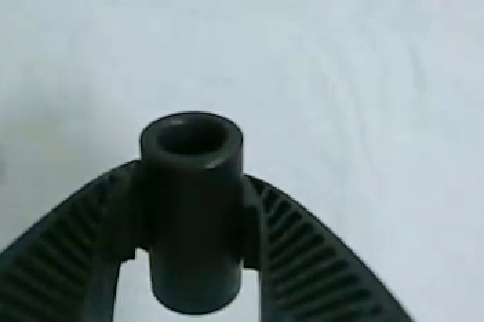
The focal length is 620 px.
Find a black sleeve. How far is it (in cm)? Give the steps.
Location: (192, 209)
Edges: (193, 113), (193, 314)
Size in the image = 314 - 113 = 201 px
Physical size ≈ 4.2 cm
Depth = focal length · physical size / size in the image = 620 · 4.2 / 201 = 13.0 cm
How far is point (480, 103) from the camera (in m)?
0.193
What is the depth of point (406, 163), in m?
0.183
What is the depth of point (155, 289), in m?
0.133
